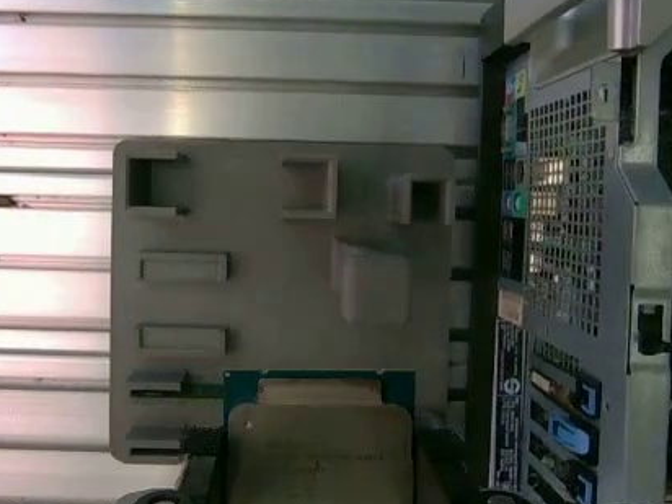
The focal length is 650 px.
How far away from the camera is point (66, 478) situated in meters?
0.419

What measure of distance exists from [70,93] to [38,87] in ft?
0.072

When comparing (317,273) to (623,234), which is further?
(317,273)

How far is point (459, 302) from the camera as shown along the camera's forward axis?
430 millimetres

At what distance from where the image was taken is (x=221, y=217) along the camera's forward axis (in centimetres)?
40.6

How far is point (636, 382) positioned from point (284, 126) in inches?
9.75

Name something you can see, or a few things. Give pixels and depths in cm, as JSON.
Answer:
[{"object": "cpu", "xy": [315, 468], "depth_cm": 14.7}]

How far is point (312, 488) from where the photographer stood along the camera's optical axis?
148 millimetres

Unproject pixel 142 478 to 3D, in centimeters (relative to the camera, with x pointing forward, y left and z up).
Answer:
(42.2, 12.7, -14.8)

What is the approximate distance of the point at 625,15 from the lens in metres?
0.262

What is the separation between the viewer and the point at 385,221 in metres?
0.417

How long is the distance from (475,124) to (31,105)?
11.33 inches

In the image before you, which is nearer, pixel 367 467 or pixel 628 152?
pixel 367 467

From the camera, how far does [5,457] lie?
0.414 m

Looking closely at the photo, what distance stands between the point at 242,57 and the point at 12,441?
29.3cm

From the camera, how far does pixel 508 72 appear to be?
1.308 ft

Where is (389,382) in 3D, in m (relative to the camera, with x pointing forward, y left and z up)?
(0.157, -0.012, -0.031)

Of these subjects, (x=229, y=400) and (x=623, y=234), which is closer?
(x=229, y=400)
